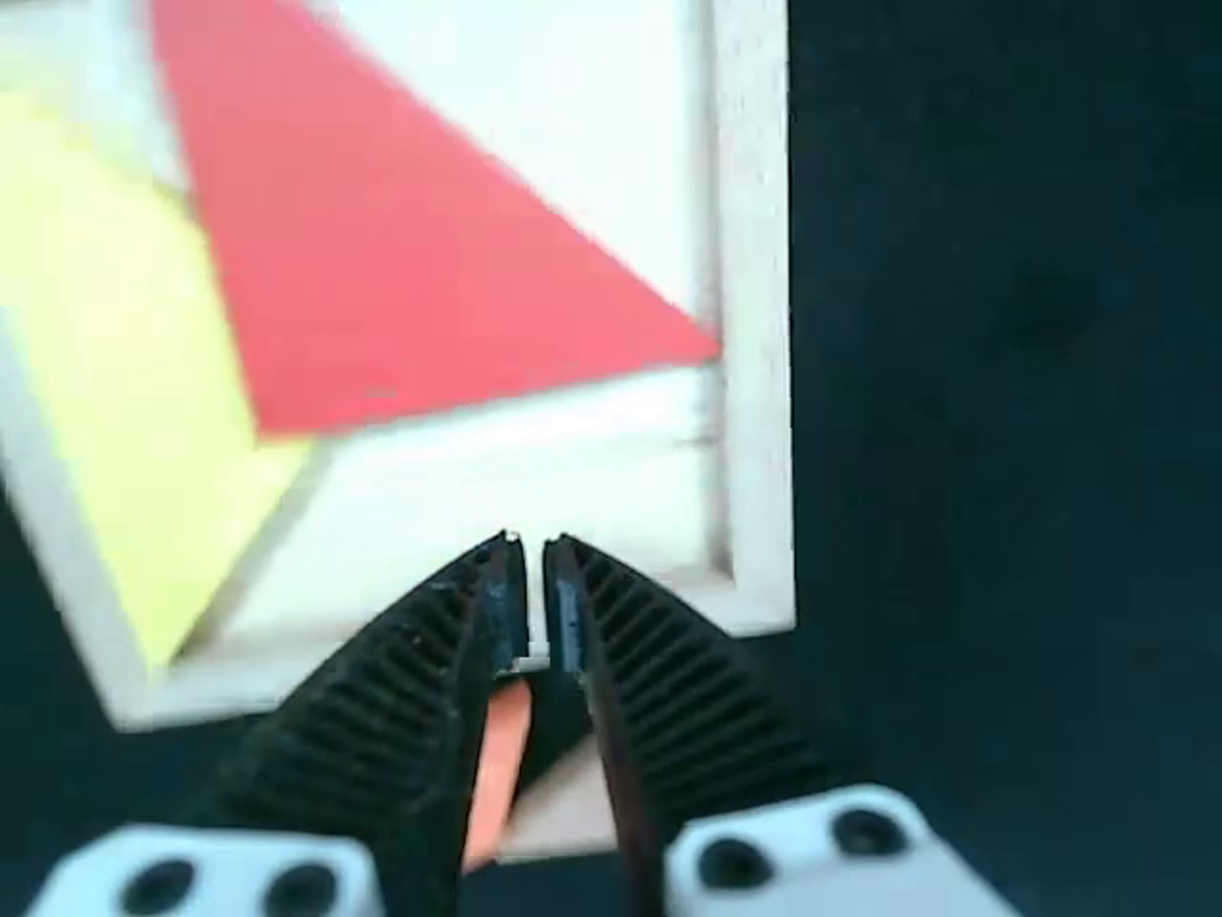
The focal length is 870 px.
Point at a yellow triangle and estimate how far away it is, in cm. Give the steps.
Position in the image: (107, 291)
Opposite edges: (39, 109), (232, 565)
Size in the image = sqrt((232 - 39)**2 + (565 - 109)**2) = 495 px
Actual size ~ 7.3 cm
Depth = focal length * actual size / size in the image = 870 * 7.3 / 495 = 12.8 cm
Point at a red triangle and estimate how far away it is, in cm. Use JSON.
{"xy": [401, 277], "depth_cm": 12.9}
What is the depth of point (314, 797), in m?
0.083
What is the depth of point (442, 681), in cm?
9.9
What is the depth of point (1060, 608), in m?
0.171
